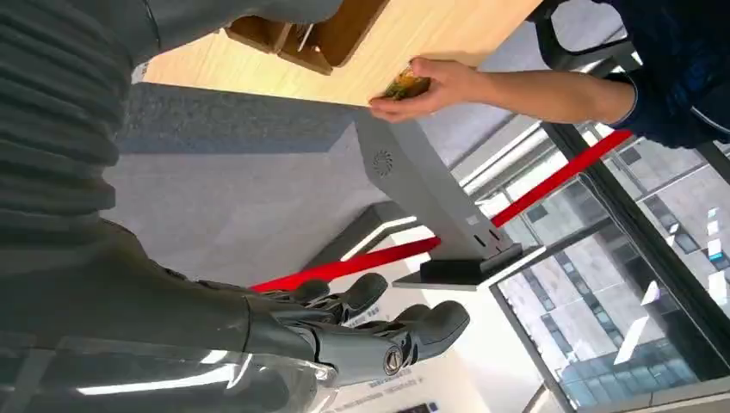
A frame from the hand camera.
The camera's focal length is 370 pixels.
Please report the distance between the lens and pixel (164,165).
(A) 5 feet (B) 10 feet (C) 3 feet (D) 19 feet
(A) 5 feet
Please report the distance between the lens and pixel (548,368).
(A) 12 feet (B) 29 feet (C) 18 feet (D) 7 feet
(A) 12 feet
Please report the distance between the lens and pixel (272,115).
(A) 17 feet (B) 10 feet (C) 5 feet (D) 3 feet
(C) 5 feet
